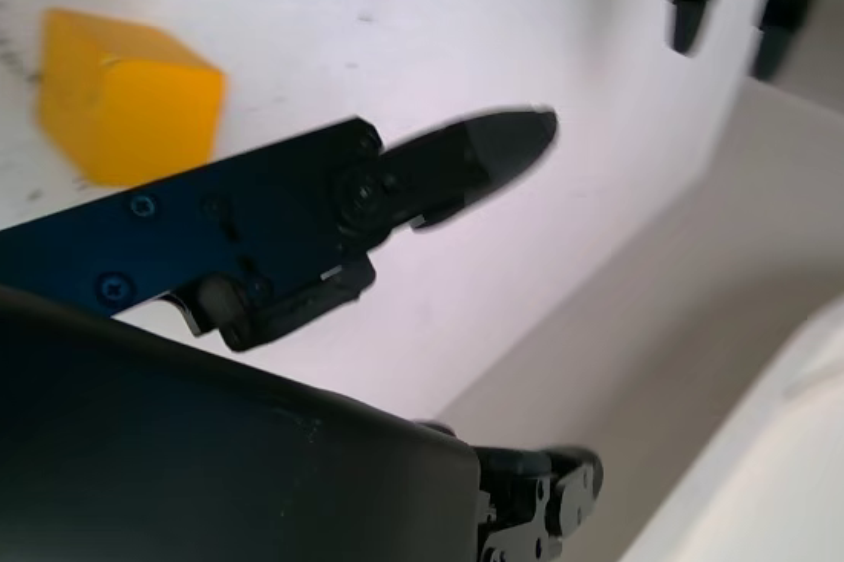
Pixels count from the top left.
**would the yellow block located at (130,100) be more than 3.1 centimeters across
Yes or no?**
yes

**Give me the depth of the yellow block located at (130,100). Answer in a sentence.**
The distance between the lens and the yellow block located at (130,100) is 20.5 centimeters.

